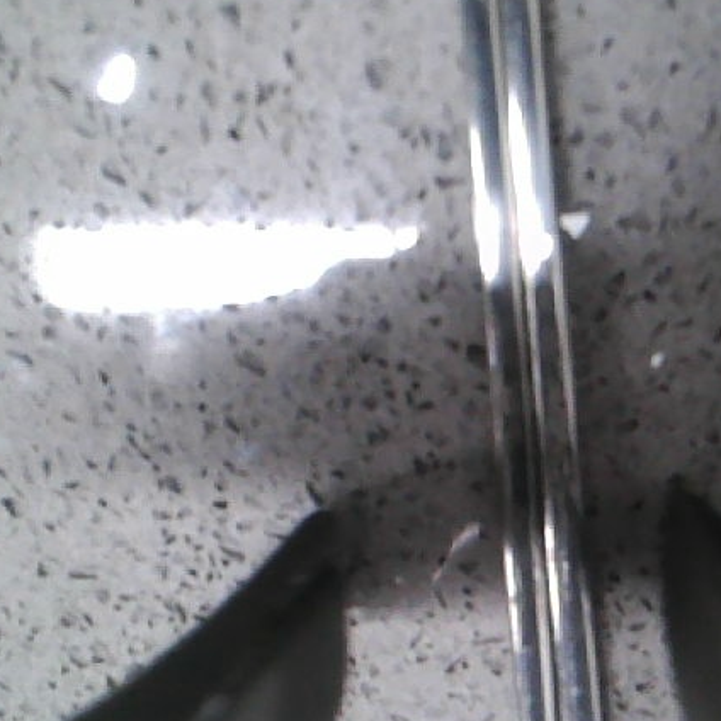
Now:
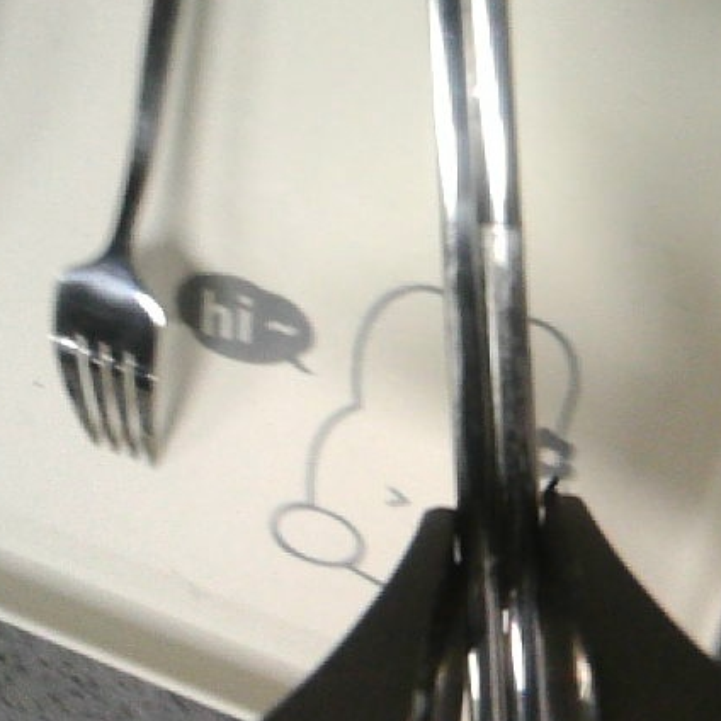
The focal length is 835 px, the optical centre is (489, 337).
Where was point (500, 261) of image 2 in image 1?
moved
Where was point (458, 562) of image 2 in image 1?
on the gripper
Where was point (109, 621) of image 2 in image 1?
out of view
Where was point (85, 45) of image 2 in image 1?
out of view
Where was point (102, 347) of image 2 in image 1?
out of view
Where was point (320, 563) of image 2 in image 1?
out of view
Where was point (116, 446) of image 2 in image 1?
out of view
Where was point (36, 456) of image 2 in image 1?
out of view
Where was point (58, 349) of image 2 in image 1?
out of view
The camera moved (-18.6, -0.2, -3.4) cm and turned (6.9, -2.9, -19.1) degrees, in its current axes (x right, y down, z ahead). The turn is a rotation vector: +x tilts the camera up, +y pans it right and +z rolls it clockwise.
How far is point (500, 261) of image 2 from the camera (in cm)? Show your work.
Same point in image 1: it moved, so can't triangulate
Estimated depth ≈ 10.5 cm
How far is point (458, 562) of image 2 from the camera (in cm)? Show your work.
Same point in image 1: it moves with the camera, so can't triangulate
Estimated depth ≈ 9.8 cm
